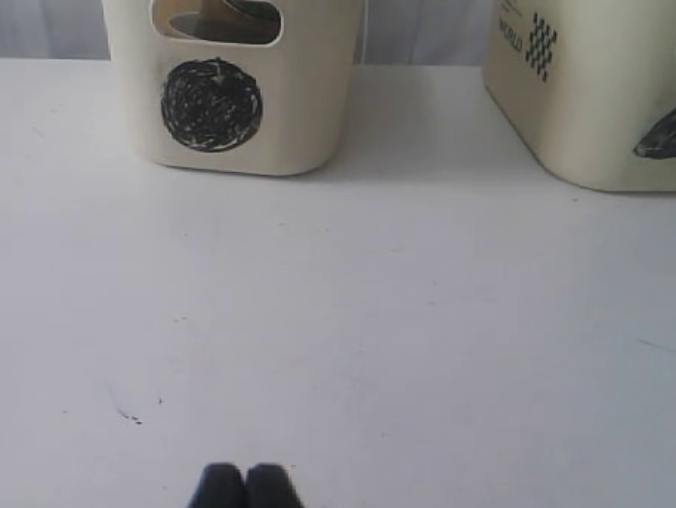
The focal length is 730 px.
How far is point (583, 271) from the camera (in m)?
0.428
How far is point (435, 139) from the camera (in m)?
0.560
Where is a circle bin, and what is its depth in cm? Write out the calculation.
Pixel: (234, 85)
Endpoints: (122, 88), (346, 88)
Apparent size = 346 - 122 = 224 px
Real size ≈ 14.7 cm
Distance from the camera = focal length × real size / apparent size = 730 × 14.7 / 224 = 47.9 cm
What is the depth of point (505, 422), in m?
0.331
